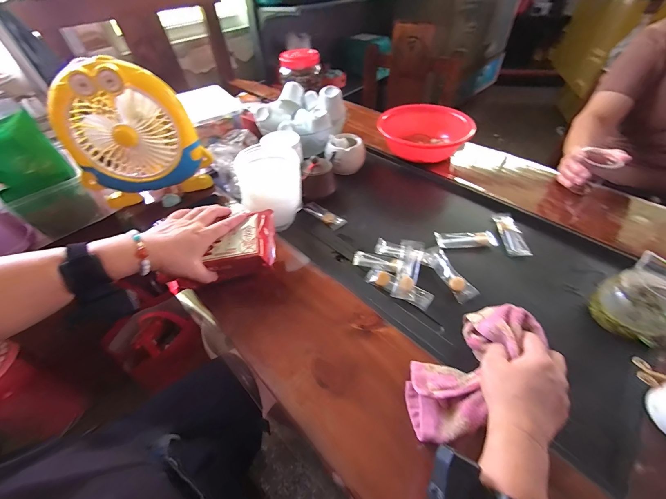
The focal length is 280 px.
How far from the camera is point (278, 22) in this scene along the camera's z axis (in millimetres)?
1406

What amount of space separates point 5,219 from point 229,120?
1.829ft

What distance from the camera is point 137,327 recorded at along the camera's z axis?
35.67 inches

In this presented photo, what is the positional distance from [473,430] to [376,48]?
1.525m

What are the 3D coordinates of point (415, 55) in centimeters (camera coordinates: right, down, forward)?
(37.1, -87.1, 125.9)

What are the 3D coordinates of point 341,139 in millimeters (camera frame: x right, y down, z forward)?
(21, -274, 701)

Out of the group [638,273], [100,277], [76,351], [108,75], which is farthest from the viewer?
[76,351]

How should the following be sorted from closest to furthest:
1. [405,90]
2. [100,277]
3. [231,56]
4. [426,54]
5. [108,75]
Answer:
[100,277]
[108,75]
[426,54]
[405,90]
[231,56]

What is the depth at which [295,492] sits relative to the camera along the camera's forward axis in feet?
2.650

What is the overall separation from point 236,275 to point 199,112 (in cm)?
60.0

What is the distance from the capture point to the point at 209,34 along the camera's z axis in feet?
4.459

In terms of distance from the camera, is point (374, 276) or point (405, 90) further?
point (405, 90)

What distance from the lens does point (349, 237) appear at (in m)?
0.579

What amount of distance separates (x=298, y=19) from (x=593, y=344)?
5.602ft

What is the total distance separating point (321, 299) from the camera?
1.491 ft

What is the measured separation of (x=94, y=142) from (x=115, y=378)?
0.967m

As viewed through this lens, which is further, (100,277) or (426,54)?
(426,54)

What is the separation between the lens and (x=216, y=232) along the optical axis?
439 millimetres

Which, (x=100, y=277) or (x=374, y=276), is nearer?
(x=100, y=277)

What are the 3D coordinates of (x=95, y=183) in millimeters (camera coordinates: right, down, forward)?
(-518, -143, 614)

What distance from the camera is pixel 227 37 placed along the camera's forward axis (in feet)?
4.829

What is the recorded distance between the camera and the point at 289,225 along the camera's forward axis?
1.921ft

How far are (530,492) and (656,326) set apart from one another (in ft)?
1.048
